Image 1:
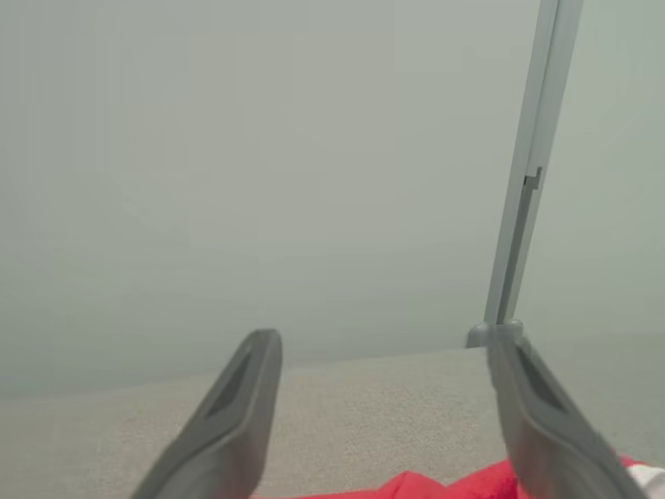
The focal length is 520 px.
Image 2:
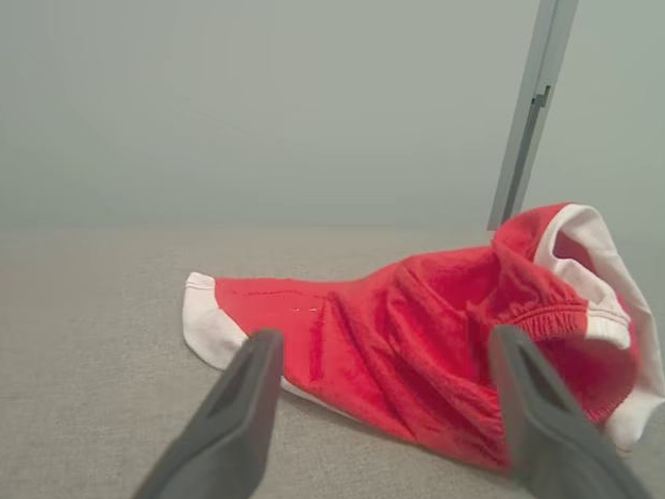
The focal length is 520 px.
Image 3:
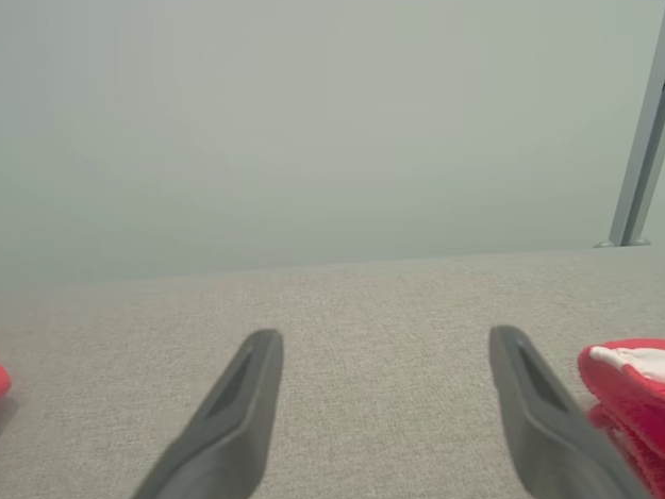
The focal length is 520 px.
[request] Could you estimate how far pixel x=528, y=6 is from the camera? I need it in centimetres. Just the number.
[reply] 66.7
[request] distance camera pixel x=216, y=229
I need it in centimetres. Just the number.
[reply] 74.4
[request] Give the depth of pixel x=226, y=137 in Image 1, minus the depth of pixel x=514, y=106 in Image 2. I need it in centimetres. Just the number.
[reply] -20.3
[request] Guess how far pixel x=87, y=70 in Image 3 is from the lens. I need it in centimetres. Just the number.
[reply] 64.9
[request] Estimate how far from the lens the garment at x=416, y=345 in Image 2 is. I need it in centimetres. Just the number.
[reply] 27.7
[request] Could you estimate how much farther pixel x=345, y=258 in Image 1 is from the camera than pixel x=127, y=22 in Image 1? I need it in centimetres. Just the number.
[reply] 15.7
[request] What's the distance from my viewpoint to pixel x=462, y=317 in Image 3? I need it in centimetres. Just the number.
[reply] 35.3
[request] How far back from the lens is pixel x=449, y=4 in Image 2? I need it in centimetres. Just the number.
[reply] 78.0
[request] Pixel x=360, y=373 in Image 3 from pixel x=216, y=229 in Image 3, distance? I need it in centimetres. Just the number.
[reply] 49.0
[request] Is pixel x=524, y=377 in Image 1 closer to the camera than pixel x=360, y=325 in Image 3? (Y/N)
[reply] Y
